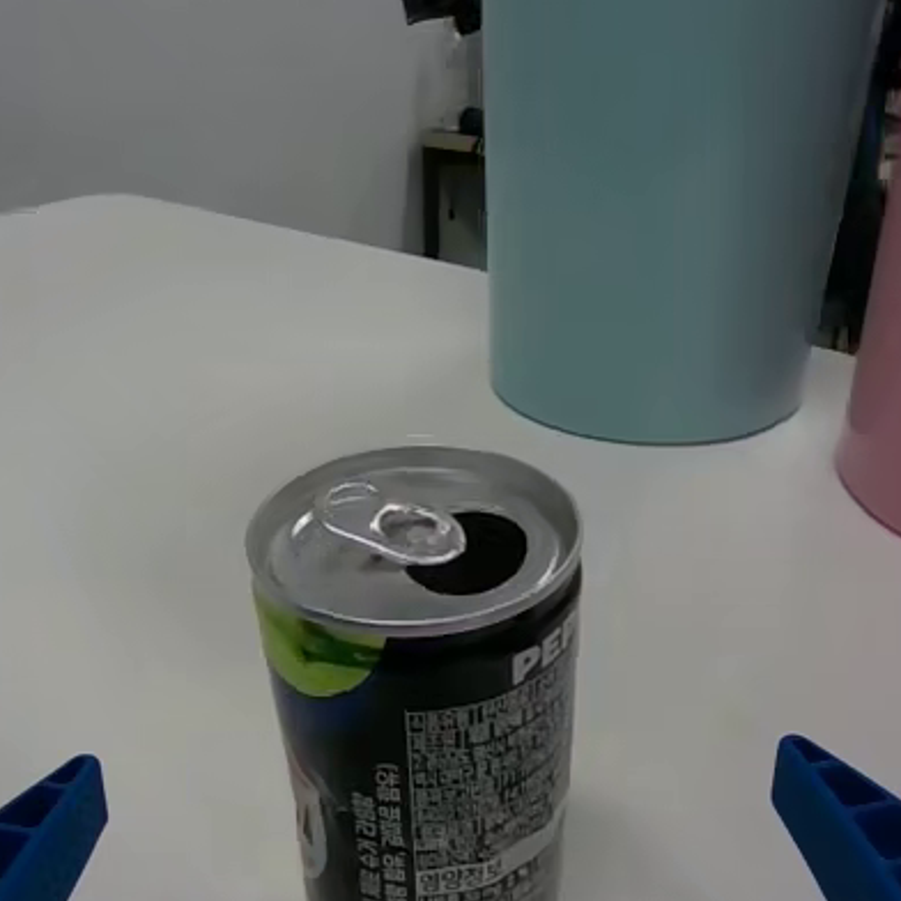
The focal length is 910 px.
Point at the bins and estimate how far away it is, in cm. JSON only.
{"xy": [699, 122], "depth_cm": 31.5}
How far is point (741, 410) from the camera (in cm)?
38.0
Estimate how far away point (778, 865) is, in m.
0.206
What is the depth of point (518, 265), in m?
0.379
